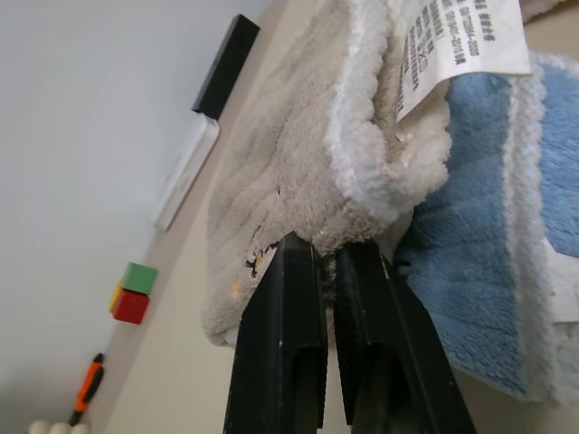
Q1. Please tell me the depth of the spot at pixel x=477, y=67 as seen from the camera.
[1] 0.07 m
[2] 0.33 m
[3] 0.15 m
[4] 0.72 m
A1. 1

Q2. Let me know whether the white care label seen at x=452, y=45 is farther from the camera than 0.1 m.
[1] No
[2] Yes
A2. 1

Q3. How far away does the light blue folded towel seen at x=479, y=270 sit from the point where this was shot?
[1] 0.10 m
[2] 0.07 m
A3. 1

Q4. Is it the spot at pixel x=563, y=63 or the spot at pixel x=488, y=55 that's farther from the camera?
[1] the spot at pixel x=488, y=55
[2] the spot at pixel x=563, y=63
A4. 2

